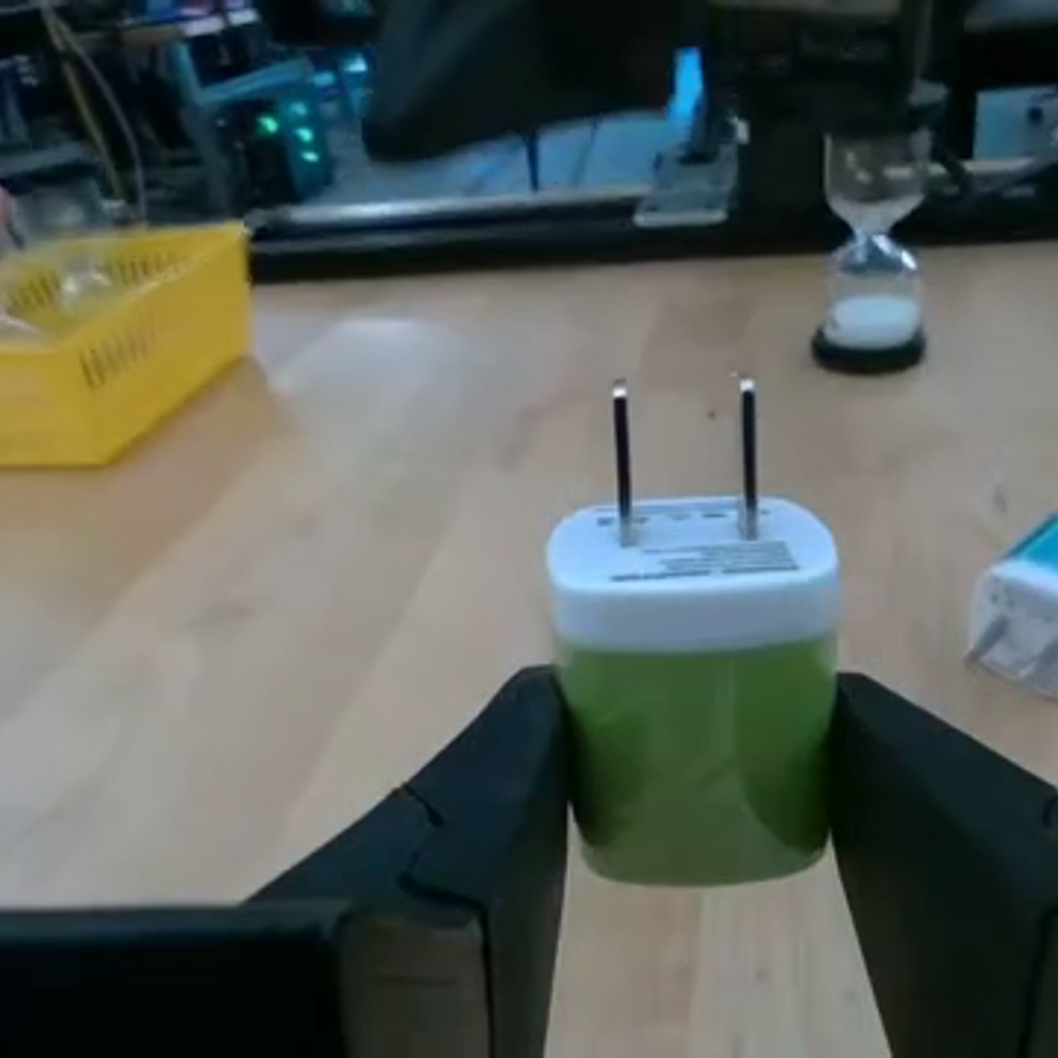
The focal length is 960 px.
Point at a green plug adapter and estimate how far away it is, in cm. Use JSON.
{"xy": [697, 574], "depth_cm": 9.1}
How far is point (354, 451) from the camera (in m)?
0.366
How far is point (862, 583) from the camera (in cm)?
26.2
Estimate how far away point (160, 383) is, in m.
0.403
